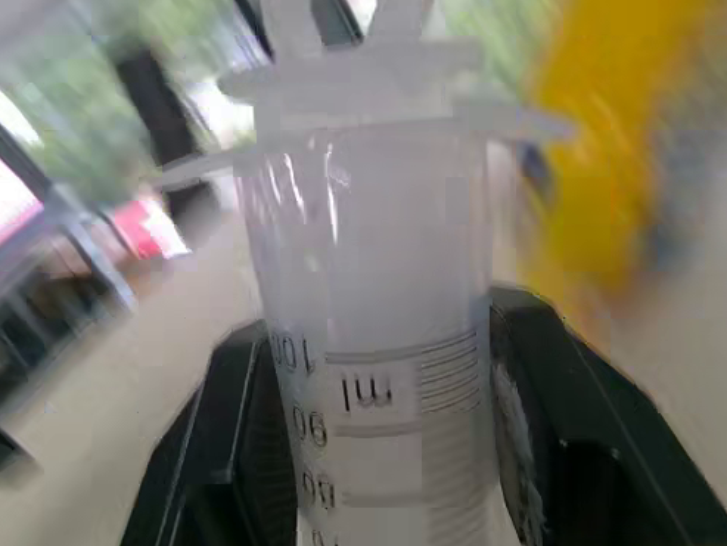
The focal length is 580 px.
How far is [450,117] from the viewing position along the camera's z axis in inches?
2.93

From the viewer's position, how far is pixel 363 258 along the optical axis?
7.1 cm

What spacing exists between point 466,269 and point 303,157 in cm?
2.6

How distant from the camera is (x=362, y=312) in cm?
7.2

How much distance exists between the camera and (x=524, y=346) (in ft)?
0.24

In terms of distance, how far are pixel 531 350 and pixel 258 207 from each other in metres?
0.04

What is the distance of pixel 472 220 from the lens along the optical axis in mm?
78

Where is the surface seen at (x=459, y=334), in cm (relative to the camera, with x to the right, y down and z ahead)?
(1.2, 0.8, 7.6)

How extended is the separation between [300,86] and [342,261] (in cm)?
2.3

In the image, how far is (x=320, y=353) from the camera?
2.91 inches

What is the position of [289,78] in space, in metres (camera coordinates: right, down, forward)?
(-0.010, -0.025, 0.075)

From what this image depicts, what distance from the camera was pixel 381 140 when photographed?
0.07m

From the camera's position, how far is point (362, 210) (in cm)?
7.0

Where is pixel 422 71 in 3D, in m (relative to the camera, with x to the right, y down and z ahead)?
(0.007, -0.025, 0.074)

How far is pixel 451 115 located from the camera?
0.08m

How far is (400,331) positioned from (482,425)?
0.064 ft

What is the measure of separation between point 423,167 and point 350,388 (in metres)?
0.03
